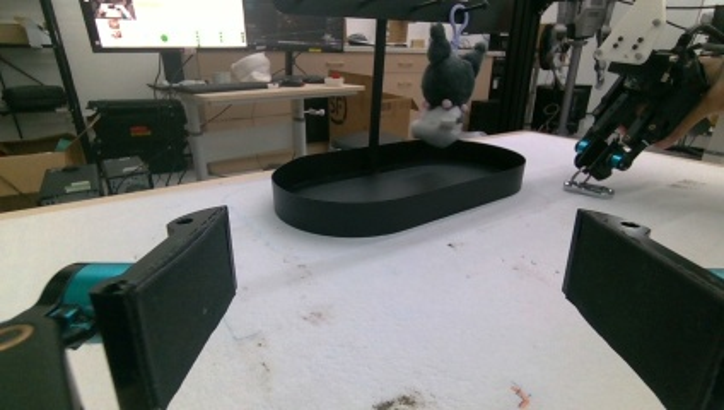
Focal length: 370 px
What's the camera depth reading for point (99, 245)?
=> Approximately 28.3cm.
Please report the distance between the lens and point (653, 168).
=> The camera is 49.9cm from point (653, 168).
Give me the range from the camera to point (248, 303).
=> About 22.0cm.
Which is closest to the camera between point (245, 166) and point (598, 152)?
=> Point (598, 152) sits closer.
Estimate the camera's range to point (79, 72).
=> About 237.5cm from the camera.
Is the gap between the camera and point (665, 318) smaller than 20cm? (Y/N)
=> Y
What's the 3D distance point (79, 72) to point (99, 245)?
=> Straight line: 279.6cm.
